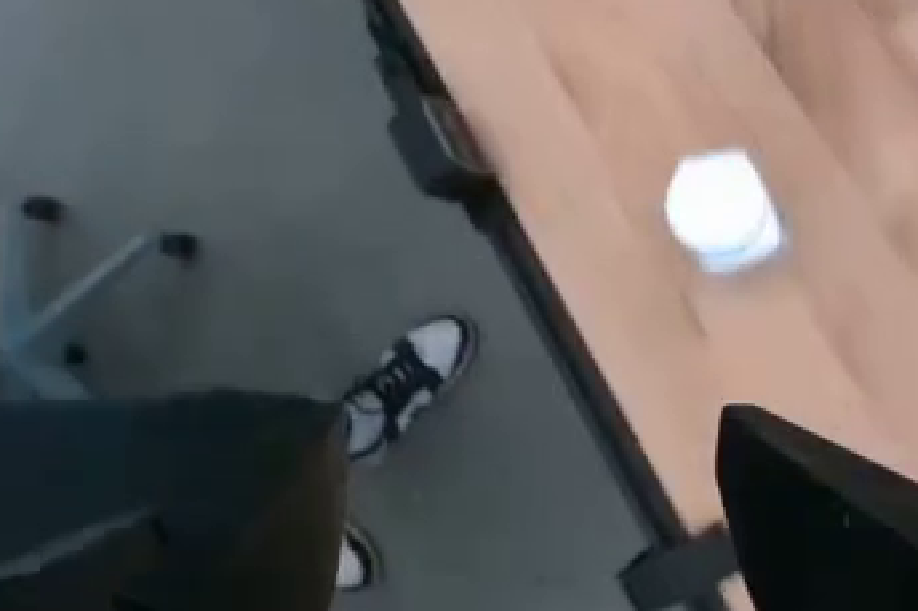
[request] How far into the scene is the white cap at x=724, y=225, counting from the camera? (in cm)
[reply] approximately 34 cm
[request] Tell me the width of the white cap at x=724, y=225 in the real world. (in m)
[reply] approximately 0.04 m
